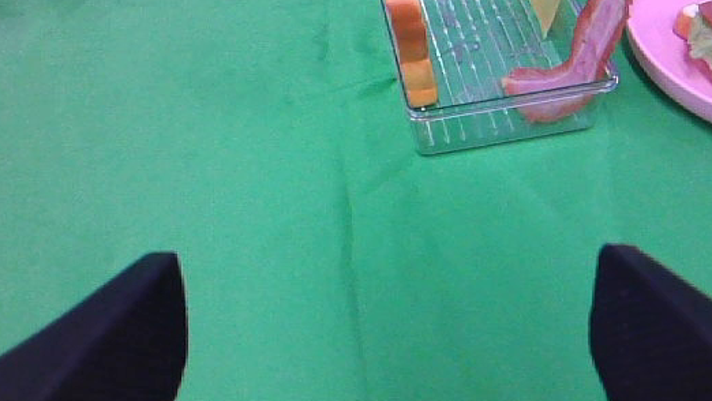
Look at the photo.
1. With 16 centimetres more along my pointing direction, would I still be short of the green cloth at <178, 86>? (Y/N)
Y.
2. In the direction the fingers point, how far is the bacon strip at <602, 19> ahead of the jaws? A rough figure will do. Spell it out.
Thirty-two centimetres.
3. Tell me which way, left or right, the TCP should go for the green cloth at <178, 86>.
Left.
